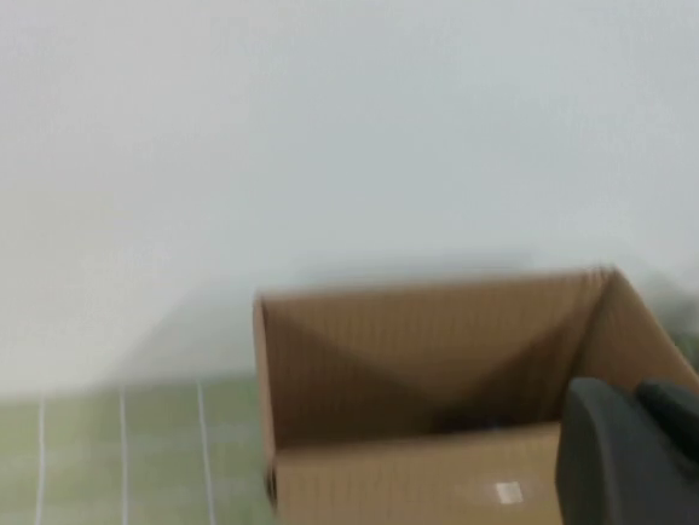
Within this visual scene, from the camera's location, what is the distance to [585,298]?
0.41 m

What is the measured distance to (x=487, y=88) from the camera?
1.258 ft

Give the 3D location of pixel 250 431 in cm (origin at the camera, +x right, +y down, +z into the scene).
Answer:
(-6.5, 11.2, 48.2)

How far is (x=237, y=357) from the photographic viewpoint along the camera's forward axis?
50.9 cm

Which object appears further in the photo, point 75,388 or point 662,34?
point 75,388

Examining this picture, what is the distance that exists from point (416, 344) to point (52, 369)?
0.25 meters

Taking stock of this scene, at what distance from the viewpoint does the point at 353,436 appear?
1.534ft

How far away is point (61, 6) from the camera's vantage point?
1.039 feet

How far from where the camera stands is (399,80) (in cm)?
37.1

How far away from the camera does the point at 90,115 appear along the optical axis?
35.7 cm

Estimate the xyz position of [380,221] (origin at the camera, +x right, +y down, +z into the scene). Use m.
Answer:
(0.018, -0.024, 0.437)

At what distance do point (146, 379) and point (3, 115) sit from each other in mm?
220

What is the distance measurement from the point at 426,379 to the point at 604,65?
0.20m

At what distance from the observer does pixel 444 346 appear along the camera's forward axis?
0.42 m

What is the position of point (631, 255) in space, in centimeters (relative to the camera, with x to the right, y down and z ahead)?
(18.8, -0.4, 49.4)

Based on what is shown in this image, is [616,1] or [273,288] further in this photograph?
[273,288]

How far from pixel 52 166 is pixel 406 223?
0.650ft

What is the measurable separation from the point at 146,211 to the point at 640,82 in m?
0.27

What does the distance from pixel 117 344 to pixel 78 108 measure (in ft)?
0.59

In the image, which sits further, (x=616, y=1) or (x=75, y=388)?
(x=75, y=388)

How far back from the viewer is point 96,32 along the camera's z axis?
32.7cm
